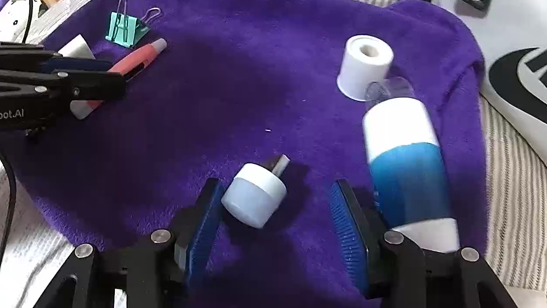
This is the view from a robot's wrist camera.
**Can you estimate how wide the white USB adapter located at x=256, y=198 actually is? Report lengths in millimetres.**
23

